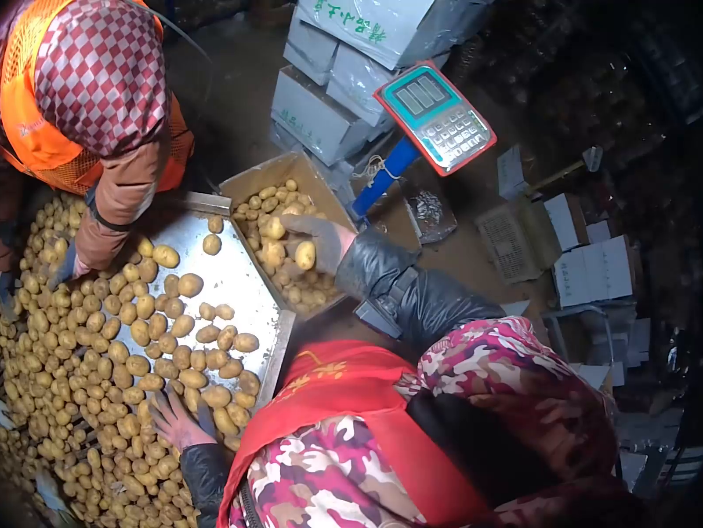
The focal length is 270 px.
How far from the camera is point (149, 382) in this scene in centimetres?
38.4

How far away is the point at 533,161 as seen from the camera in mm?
1887

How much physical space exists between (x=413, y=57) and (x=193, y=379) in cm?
93.8

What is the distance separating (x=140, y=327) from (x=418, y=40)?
0.95m

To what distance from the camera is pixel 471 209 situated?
1509 millimetres

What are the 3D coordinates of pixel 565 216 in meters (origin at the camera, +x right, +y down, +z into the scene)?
(1.530, -0.343, 1.459)

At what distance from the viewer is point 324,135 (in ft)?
3.28

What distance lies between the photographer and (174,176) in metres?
0.45

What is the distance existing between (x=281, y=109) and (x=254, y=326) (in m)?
0.95

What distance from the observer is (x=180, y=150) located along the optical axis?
0.43m

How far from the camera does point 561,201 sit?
145.1 centimetres

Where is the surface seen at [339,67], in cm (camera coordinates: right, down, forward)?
(-3.3, -67.7, 75.5)

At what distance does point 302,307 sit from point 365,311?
0.44 meters

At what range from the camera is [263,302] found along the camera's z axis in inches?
21.48

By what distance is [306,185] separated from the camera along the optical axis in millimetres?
804

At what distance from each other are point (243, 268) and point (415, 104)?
49.9 cm

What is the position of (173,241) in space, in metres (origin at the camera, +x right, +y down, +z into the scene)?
(-0.386, -0.050, 0.496)
